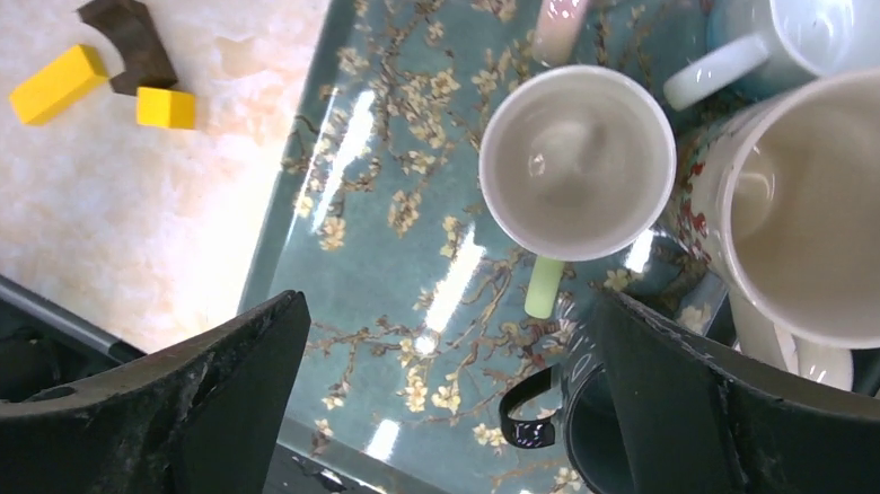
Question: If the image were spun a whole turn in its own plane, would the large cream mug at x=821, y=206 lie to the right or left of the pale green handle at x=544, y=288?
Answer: right

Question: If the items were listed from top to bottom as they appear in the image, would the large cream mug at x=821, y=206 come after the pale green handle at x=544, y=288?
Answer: no

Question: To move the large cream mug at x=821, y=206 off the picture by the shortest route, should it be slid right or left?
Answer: right

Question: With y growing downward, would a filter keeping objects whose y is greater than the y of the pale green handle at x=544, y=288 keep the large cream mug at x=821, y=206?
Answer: no

